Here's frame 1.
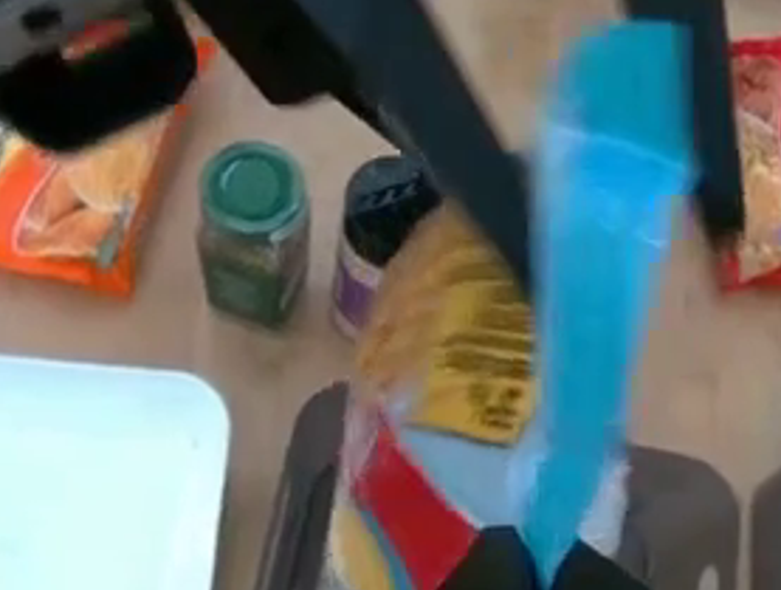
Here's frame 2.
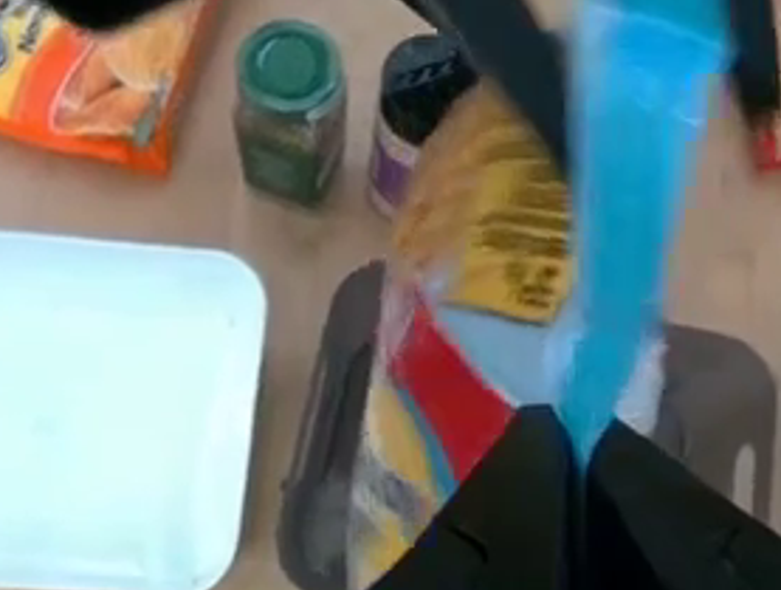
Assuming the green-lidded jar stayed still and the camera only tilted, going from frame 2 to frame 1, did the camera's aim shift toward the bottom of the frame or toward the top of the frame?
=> toward the top of the frame
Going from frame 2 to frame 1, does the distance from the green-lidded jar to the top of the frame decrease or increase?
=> increase
